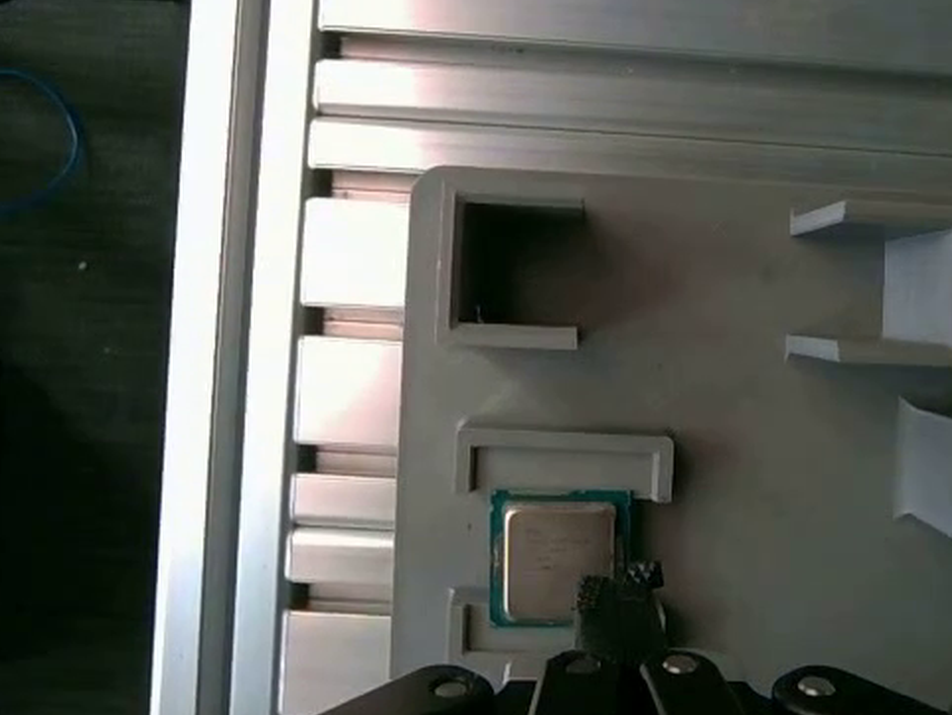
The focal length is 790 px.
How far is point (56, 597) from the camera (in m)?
1.058
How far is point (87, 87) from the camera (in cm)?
107.5
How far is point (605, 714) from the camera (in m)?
0.094
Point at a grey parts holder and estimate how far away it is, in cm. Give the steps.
Position in the image: (931, 239)
Opposite edges: (879, 364), (885, 202)
Apparent size = √((885 − 879)² + (364 − 202)²) = 162 px
Physical size ≈ 3.8 cm
Distance from the camera = focal length × physical size / apparent size = 790 × 3.8 / 162 = 18.5 cm
